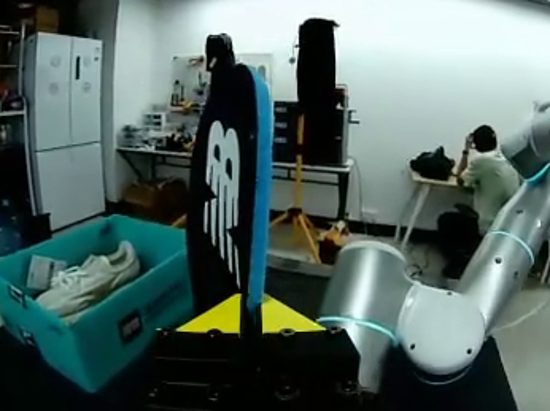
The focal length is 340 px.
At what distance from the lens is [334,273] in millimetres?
419

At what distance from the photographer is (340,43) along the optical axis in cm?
277.0

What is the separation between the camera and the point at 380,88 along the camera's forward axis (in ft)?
9.016

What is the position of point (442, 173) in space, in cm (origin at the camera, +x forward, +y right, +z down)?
(239.2, 131.6, -21.9)

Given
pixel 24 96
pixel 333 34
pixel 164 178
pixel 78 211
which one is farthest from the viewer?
pixel 164 178

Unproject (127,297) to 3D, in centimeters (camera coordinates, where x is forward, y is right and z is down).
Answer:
(50.1, -23.7, 15.7)

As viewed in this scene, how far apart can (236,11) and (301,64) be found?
1512 millimetres

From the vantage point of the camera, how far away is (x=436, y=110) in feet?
8.630

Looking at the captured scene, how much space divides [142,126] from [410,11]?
2.980m

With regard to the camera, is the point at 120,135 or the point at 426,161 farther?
the point at 120,135

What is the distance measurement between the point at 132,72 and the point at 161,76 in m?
0.377

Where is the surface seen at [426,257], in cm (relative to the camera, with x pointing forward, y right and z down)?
(273.8, 133.9, 48.6)

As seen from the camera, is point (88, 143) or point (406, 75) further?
point (88, 143)

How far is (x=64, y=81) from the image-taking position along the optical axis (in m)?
2.465

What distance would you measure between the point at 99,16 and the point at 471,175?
149.89 inches

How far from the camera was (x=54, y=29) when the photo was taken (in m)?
2.399

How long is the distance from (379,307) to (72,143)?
10.393ft

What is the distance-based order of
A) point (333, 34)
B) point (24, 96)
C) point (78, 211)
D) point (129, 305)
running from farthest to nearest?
point (78, 211) → point (24, 96) → point (333, 34) → point (129, 305)

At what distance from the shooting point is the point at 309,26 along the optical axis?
1.997 m

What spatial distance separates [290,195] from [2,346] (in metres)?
2.990

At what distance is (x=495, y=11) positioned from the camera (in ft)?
7.235

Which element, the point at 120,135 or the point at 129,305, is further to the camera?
the point at 120,135

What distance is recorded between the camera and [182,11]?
320.3 centimetres
